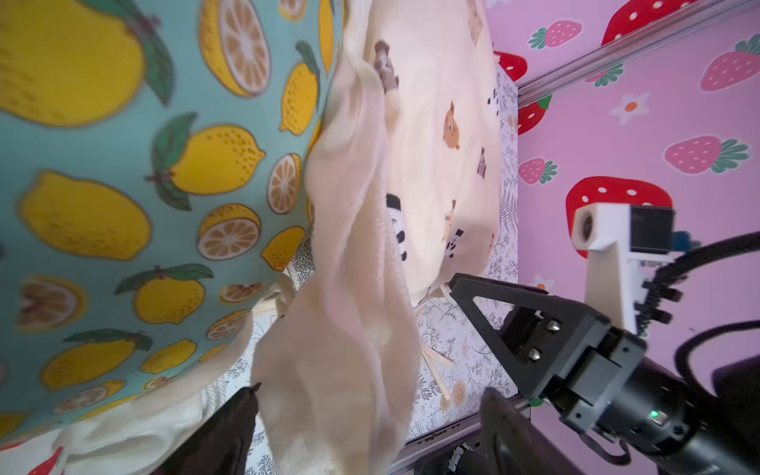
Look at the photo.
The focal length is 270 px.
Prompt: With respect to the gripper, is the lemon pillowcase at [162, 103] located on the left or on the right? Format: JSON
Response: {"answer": "left"}

